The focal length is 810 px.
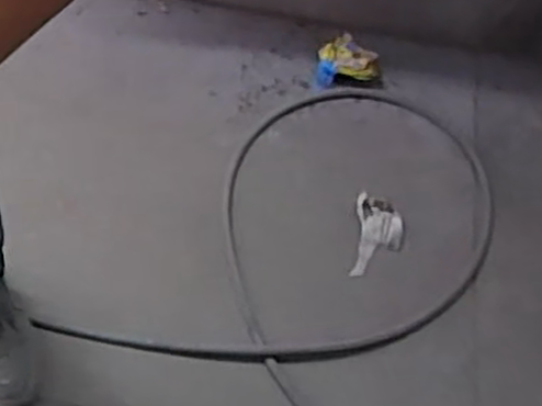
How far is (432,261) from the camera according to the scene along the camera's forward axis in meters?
1.293

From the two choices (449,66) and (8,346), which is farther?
(449,66)

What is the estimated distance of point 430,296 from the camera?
1.285 meters

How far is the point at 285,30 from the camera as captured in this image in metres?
1.469

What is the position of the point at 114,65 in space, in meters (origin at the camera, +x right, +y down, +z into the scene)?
(-0.268, -0.237, 1.373)

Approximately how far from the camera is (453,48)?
1.472 metres

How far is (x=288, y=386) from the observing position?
1247 millimetres

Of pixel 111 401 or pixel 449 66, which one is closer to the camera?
pixel 111 401

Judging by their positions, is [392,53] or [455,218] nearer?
[455,218]

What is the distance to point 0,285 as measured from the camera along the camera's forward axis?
3.787ft

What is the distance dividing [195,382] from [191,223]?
0.774 feet

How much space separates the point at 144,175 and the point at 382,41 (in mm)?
518

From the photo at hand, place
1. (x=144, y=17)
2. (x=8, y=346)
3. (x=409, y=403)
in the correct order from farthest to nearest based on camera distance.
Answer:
(x=144, y=17), (x=409, y=403), (x=8, y=346)

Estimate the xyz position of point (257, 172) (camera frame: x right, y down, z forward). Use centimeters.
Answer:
(-2.4, -5.0, 133.1)

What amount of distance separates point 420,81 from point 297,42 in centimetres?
22.4

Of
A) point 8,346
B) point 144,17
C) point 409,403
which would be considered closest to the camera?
point 8,346

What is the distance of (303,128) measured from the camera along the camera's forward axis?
54.34 inches

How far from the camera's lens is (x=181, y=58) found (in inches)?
55.38

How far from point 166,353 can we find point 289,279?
216mm

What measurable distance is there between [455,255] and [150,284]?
18.01 inches

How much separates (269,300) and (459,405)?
0.299m

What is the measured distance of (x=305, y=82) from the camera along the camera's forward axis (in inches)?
54.32

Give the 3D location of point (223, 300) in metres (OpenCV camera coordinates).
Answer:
(-0.074, 0.144, 1.247)
